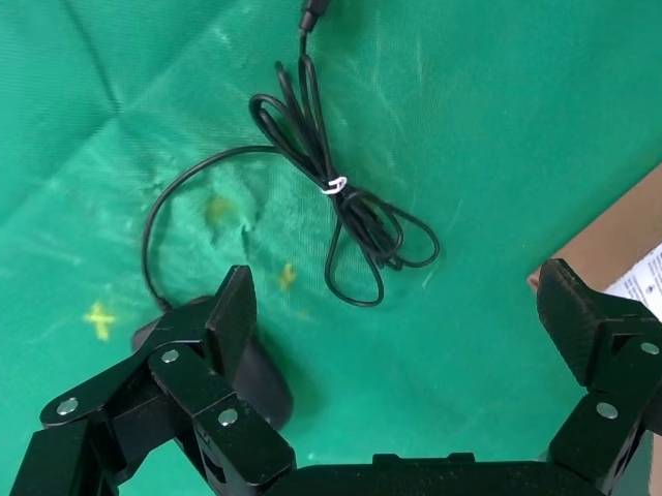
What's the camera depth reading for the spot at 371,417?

Around 32.0 cm.

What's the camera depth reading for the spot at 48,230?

Depth: 20.9 cm.

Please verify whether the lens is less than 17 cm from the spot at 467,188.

no

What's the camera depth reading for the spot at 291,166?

The depth is 22.2 cm.

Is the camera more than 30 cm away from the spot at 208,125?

no

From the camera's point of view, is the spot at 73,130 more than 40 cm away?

no

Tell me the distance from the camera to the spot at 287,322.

That's 26.3 cm.

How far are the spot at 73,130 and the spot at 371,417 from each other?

25.1 cm or so.

